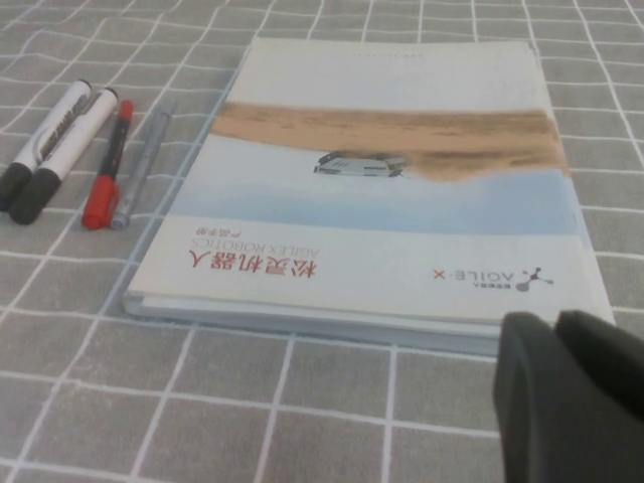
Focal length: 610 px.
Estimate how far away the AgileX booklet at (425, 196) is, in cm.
33.0
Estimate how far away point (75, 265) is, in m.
0.327
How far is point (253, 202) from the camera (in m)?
0.333
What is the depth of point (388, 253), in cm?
30.0
